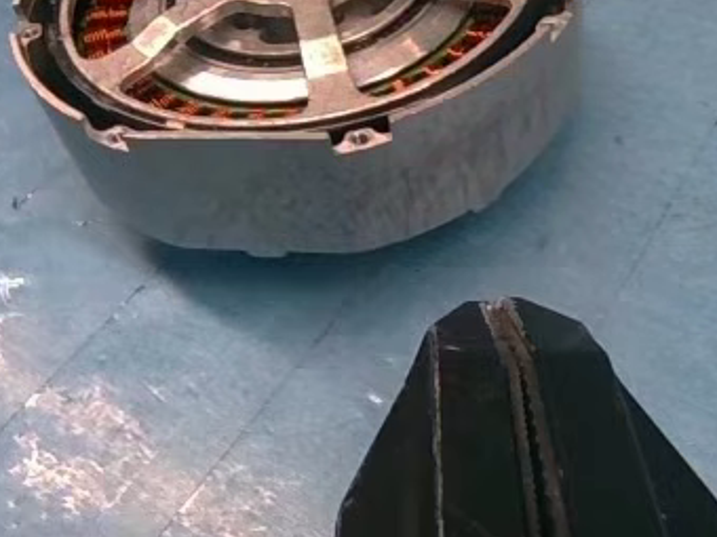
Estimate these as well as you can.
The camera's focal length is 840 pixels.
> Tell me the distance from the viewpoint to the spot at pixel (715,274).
About 0.130 meters.
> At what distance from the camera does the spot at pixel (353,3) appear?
Roughly 0.140 meters from the viewpoint.
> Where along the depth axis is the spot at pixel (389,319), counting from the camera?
The camera is 0.134 meters from the spot at pixel (389,319).
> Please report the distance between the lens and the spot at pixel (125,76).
That's 0.135 meters.
